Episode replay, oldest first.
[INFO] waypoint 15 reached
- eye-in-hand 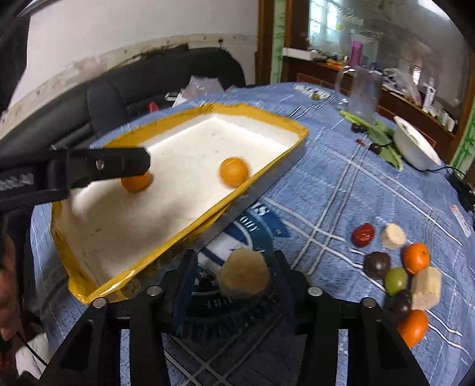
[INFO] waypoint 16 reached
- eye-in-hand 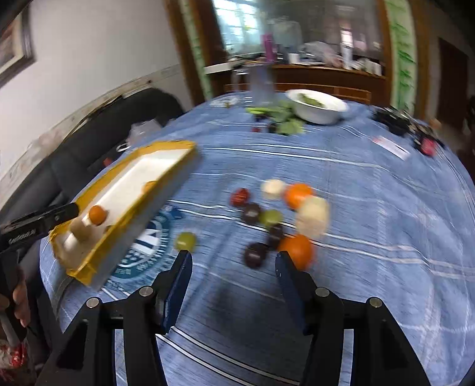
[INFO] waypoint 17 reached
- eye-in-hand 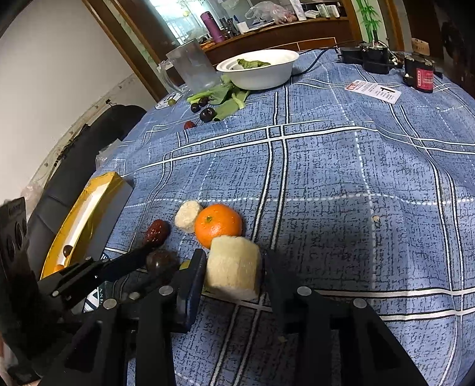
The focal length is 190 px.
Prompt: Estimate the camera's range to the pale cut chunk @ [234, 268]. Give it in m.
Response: 0.097 meters

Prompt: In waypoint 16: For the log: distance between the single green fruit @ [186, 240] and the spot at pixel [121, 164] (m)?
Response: 0.290 meters

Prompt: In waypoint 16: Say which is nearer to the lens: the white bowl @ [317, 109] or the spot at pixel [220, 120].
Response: the white bowl @ [317, 109]

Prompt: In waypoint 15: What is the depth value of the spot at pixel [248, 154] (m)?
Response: 0.251 meters

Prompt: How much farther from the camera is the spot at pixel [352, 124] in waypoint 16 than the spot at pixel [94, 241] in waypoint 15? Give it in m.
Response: 0.242 meters

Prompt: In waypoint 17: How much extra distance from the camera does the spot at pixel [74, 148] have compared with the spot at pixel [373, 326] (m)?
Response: 0.816 meters

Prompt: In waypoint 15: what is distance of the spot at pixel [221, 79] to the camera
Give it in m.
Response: 1.100 meters

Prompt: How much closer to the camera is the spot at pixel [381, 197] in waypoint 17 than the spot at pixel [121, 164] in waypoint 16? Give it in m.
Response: 0.259 meters

